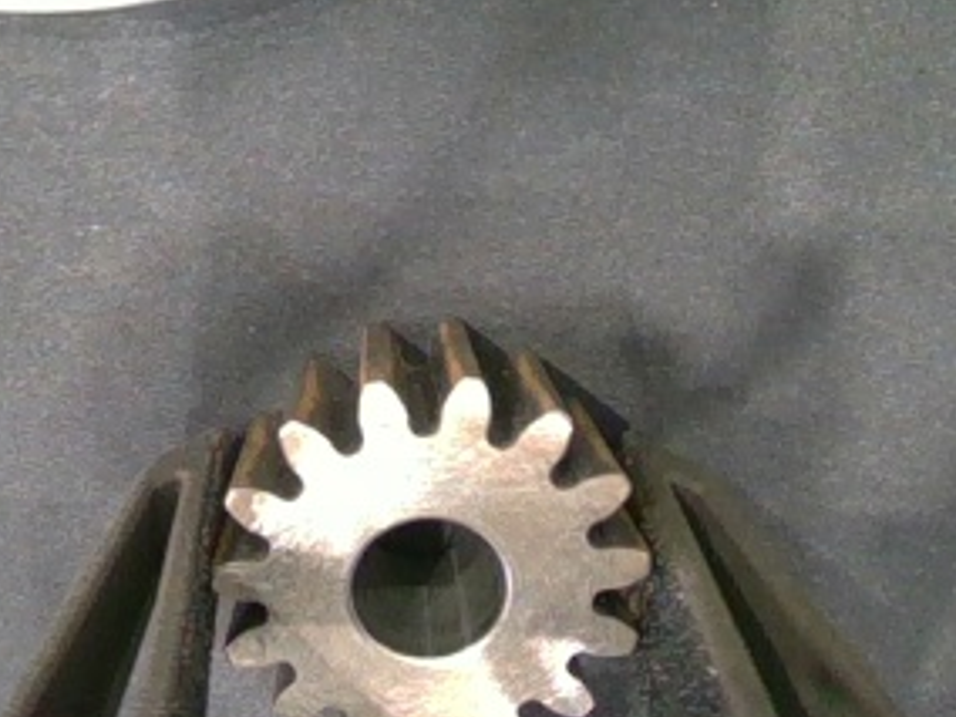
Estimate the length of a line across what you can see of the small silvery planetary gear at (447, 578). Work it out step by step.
True size ≈ 4.2 cm
Edge pixels: (293, 404), (567, 715)
Size in pixels = √((567 - 293)² + (715 - 404)²) = 414 px
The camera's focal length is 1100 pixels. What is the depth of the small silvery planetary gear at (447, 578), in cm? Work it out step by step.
Distance = focal length · true size / size in pixels = 1100 · 4.2 / 414 = 11.2 cm
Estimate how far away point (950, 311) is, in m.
0.117
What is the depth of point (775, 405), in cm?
12.1
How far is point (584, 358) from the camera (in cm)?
12.0
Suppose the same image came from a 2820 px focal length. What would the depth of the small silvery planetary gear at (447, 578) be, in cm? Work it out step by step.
Distance = focal length · true size / size in pixels = 2820 · 4.2 / 414 = 28.6 cm
